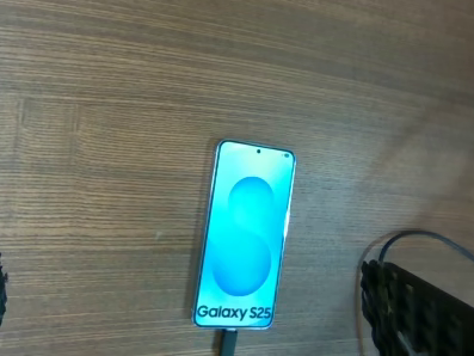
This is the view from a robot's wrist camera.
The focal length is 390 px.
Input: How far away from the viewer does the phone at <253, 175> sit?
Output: Maybe 309 millimeters.
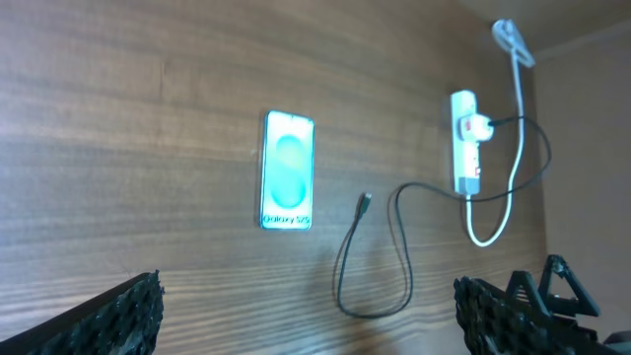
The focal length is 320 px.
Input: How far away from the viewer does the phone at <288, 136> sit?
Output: Maybe 405 millimeters.
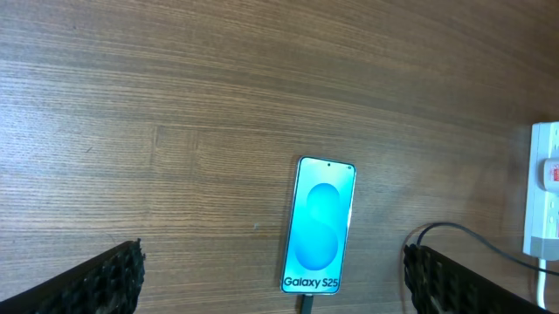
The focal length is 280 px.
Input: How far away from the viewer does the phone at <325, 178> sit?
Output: Maybe 309 millimeters.
